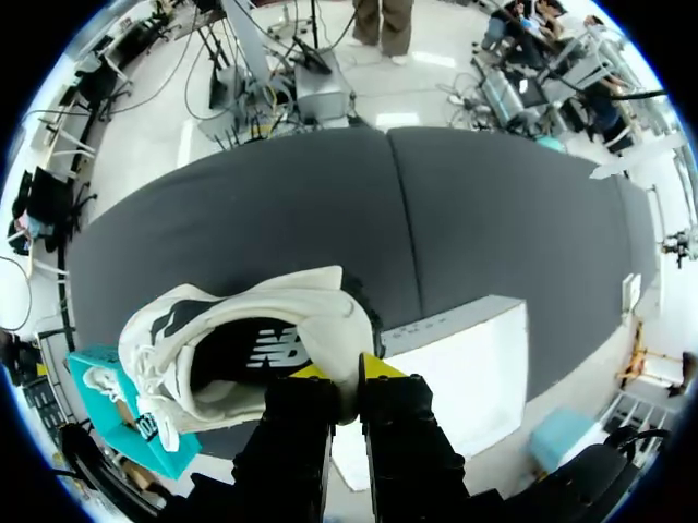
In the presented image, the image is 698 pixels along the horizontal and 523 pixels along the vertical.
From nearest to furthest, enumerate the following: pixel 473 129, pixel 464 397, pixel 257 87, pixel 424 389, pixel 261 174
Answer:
pixel 424 389 → pixel 464 397 → pixel 261 174 → pixel 257 87 → pixel 473 129

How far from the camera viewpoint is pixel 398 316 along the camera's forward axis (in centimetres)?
39.0

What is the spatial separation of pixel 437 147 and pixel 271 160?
13.13 inches

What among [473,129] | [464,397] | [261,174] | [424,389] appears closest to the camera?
[424,389]

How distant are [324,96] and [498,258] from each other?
3.234 ft

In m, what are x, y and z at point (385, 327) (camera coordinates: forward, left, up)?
(0.389, -0.063, -0.105)

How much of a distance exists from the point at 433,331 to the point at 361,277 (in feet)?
0.49

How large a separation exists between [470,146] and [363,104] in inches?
42.09

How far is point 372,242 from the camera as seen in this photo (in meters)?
0.39

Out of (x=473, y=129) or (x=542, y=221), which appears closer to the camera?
(x=542, y=221)

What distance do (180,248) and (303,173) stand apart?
0.29 metres

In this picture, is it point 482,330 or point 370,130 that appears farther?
point 370,130

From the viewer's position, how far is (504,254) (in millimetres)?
400

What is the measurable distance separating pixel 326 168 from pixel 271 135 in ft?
2.87

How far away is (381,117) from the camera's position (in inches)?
45.60

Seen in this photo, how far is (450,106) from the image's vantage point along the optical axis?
117.6 centimetres

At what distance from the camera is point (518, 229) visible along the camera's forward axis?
40.3 cm

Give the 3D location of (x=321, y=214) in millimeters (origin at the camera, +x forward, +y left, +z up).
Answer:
(390, 49, 92)

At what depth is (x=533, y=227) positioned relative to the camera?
40.5 centimetres

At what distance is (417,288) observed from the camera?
15.44 inches

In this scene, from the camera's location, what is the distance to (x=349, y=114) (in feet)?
3.54

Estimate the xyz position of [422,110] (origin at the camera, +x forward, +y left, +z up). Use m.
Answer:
(1.171, -0.467, 1.003)
